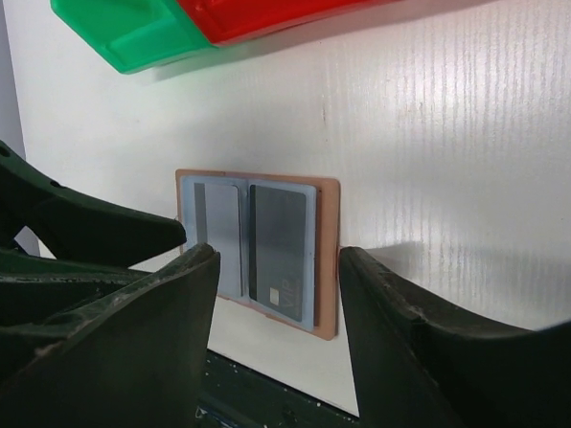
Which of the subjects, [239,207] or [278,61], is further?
[239,207]

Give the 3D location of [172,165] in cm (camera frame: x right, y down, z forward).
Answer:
(-10.0, -4.4, 33.3)

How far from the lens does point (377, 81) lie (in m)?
0.201

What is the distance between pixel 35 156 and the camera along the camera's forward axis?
567mm

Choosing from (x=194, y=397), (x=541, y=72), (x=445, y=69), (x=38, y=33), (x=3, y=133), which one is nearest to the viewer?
(x=194, y=397)

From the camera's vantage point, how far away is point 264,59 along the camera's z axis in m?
0.249

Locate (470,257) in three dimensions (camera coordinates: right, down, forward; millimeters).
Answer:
(90, 21, 183)

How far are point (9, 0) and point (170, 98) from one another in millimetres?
449

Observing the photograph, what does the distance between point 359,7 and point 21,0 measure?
22.54 inches

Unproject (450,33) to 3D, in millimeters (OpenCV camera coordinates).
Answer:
(78, -85, 174)

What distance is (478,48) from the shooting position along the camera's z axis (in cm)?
16.7

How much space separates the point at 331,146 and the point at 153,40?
0.482 ft

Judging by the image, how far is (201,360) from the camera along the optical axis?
0.401ft

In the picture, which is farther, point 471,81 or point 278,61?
point 278,61

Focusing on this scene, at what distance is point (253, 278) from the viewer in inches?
10.92

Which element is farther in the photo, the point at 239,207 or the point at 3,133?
the point at 3,133

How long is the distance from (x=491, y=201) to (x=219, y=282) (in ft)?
0.680

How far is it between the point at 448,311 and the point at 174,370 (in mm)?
66

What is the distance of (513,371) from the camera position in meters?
0.044

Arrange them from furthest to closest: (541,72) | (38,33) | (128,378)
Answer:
(38,33), (541,72), (128,378)

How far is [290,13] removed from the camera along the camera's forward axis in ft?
0.621

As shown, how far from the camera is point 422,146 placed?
191mm

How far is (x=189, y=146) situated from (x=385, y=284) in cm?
25.2
